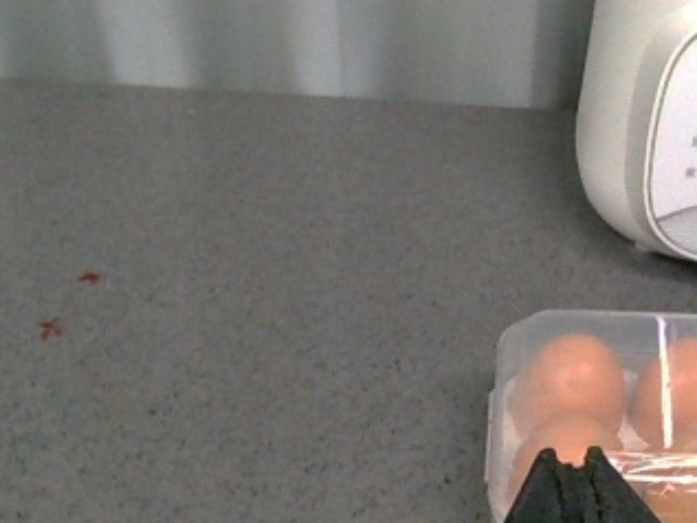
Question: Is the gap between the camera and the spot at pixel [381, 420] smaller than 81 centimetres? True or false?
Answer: True

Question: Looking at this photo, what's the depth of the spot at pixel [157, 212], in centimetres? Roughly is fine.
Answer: ~56 centimetres

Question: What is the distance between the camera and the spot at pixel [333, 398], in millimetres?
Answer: ~393 millimetres

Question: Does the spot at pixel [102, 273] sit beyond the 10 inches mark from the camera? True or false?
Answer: True

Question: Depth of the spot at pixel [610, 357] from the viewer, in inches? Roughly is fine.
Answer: ~12 inches

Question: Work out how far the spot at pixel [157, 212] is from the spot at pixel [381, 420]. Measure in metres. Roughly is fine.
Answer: ~0.24 metres

